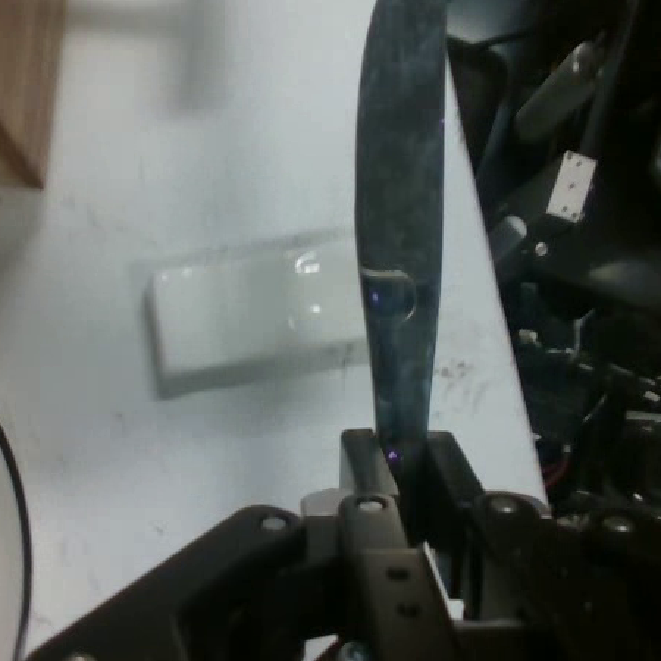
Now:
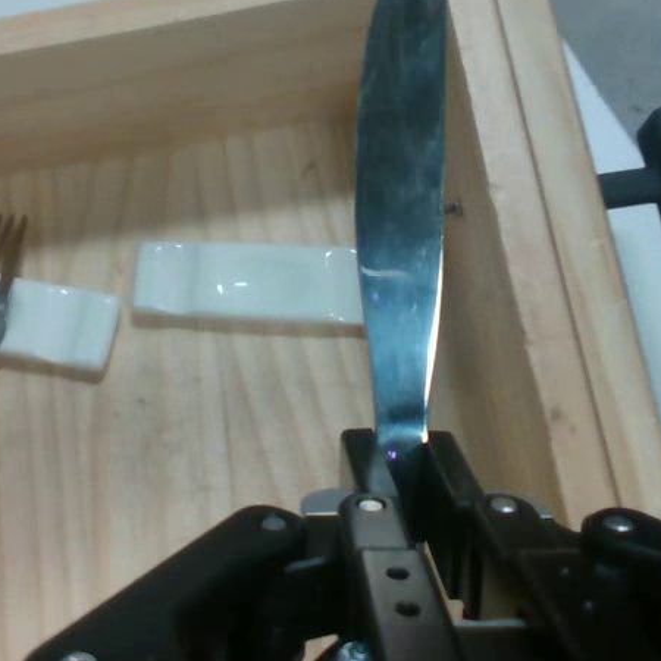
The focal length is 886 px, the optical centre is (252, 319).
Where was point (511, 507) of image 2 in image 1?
on the gripper
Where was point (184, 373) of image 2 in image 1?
out of view
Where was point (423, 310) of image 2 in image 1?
moved
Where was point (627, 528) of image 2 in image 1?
on the gripper
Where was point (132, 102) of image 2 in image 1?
out of view
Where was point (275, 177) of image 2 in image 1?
out of view
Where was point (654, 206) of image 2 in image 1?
out of view
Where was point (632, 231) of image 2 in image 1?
out of view
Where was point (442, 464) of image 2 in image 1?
on the gripper
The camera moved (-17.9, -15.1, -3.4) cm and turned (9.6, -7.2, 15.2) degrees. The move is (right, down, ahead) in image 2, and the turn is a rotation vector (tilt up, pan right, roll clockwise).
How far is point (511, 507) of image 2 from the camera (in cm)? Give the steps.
Match in image 1: it moves with the camera, so can't triangulate
Depth: about 13.9 cm
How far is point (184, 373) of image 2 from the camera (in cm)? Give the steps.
Match in image 1: out of view, so can't triangulate
Depth: about 37.1 cm
